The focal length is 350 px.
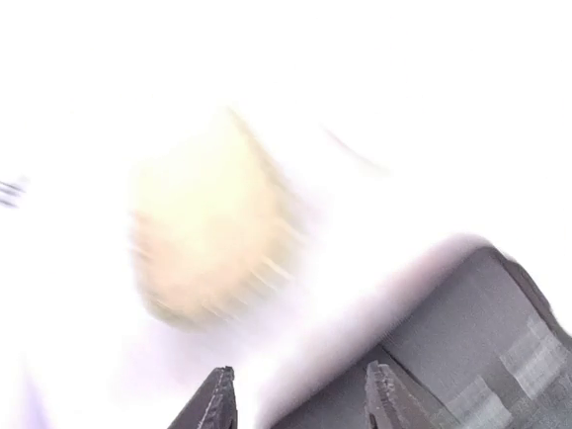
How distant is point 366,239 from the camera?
0.28m

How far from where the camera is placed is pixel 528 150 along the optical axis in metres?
0.24

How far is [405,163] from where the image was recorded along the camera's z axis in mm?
275

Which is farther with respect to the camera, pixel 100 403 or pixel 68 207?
pixel 68 207

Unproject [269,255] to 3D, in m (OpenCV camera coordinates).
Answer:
(-0.014, 0.035, 0.295)

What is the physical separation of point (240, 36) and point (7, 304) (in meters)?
0.56

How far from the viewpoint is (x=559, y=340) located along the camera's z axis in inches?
7.52

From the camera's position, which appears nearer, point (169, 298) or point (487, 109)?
point (487, 109)

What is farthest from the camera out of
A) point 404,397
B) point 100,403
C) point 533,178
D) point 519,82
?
point 100,403

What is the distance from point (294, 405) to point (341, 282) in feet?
0.34

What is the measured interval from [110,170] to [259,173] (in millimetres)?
267

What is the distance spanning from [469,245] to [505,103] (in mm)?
134

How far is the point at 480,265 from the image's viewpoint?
212mm

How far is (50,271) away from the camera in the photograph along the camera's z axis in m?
0.46

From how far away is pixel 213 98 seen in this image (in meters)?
0.41

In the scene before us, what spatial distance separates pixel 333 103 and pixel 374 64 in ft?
0.22

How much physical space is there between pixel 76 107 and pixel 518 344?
64.1cm

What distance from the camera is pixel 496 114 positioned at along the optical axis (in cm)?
25.7

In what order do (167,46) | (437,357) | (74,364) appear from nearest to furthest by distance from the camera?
(437,357)
(74,364)
(167,46)

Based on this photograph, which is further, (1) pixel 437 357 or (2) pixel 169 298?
(2) pixel 169 298

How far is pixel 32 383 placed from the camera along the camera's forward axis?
1.335 ft

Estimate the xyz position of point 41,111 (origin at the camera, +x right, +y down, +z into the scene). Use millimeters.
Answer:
(-399, -166, 456)

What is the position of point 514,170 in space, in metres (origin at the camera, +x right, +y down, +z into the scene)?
(0.187, -0.036, 0.243)
